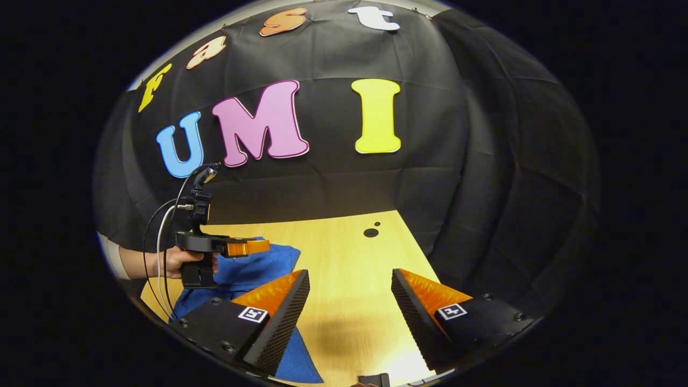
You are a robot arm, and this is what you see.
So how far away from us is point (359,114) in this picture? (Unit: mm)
512 millimeters
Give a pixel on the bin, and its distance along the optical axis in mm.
Not in the image
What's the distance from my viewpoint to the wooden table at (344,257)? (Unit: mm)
495 millimeters
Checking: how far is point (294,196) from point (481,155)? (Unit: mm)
788 millimeters
